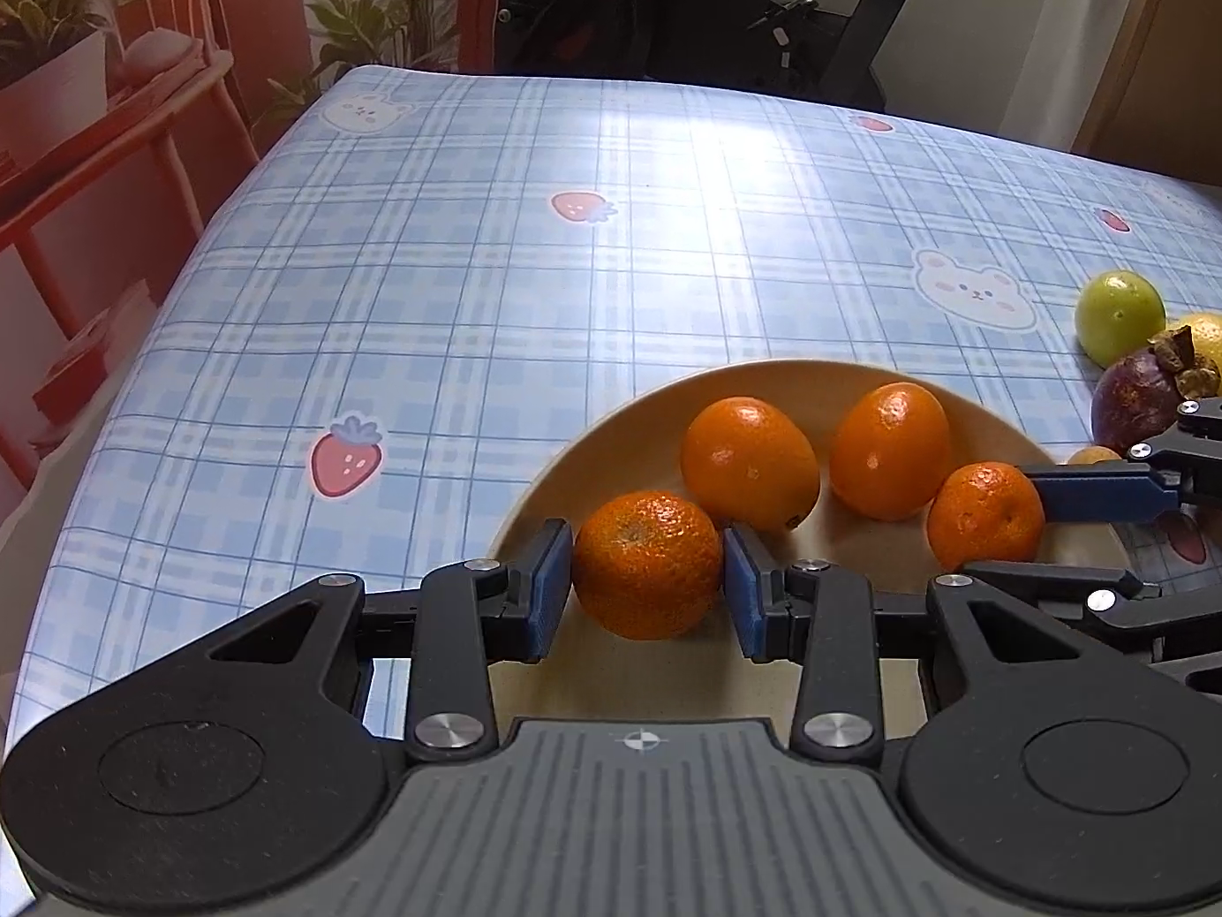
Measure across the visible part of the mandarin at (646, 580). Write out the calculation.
Physical span ≈ 3.4 cm
Endpoints: (646, 491), (646, 640)
Span in pixels = 640 - 491 = 149 px
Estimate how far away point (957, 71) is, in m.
1.08
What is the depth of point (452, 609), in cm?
8.7
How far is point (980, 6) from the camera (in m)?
0.97
